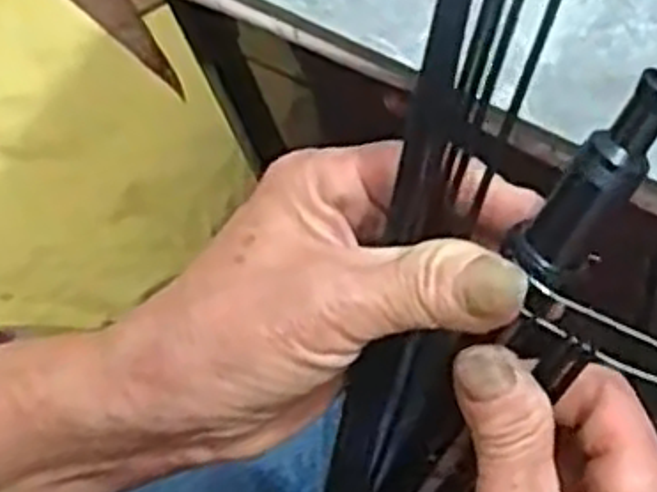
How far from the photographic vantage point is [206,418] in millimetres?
297

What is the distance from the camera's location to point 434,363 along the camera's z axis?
343mm

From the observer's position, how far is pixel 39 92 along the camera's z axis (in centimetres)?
100.9

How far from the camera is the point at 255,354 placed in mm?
286

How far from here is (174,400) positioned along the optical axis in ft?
0.964

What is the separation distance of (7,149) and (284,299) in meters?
0.787

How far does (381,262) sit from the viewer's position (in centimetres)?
29.0

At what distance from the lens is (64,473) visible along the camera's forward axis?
1.062 feet

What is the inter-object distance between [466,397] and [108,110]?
77.0cm

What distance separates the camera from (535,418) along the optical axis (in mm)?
286

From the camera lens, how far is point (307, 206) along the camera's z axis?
304mm

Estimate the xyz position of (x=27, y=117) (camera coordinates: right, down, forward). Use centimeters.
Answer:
(-26.1, -11.5, 101.1)

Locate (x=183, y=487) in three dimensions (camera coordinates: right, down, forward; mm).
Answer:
(-73, 129, 577)

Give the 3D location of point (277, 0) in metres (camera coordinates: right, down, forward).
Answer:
(-0.019, -0.104, 0.454)
